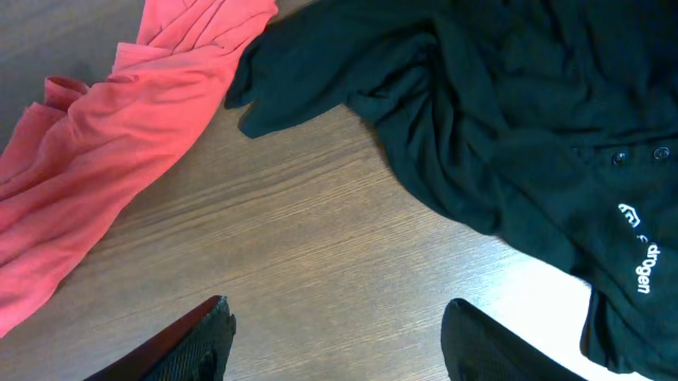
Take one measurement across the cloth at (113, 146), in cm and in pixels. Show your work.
Real size: about 15.8 cm
Opposite edges: (45, 83), (150, 181)
Size in pixels = sqrt((150 - 45)^2 + (181 - 83)^2) = 144 px
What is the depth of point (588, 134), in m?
0.332
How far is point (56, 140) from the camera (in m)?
0.343
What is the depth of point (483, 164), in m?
0.338
